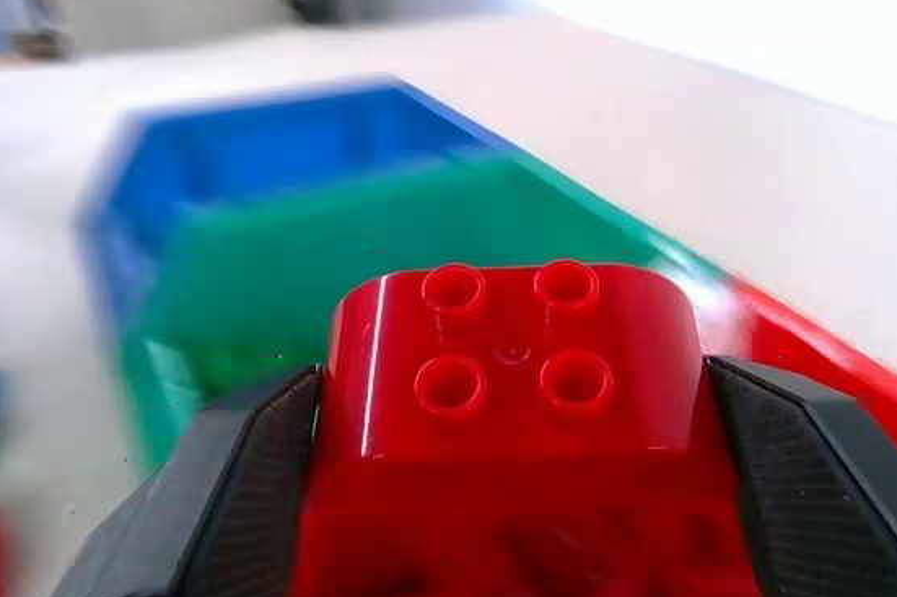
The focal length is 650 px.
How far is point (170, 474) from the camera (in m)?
0.064
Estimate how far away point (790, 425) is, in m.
0.074
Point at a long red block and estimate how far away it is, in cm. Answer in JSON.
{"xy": [515, 415], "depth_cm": 8.5}
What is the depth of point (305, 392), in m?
0.090
